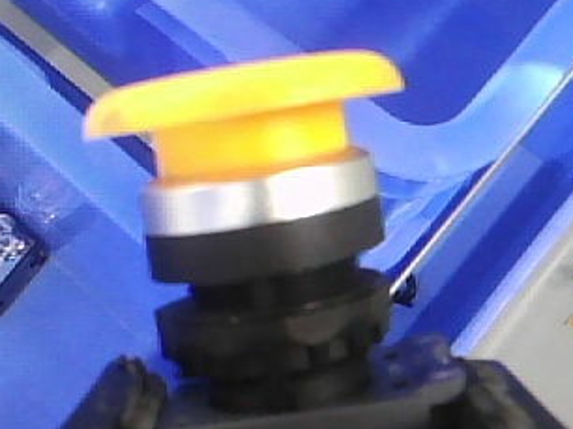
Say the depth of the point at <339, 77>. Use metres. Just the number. 0.106
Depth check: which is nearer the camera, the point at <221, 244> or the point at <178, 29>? point at <221, 244>
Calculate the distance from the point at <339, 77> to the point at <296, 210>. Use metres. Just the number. 0.016
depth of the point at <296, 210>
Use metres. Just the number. 0.106
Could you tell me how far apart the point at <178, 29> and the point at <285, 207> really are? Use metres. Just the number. 0.153
